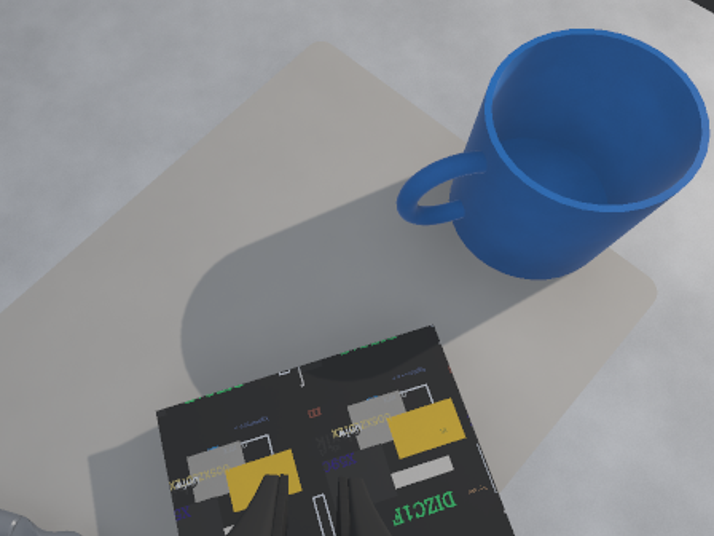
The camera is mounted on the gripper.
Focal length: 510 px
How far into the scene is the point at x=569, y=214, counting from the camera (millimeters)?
About 210 mm
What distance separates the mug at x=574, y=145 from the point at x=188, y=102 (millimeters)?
About 233 mm
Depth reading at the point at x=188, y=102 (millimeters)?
About 320 mm
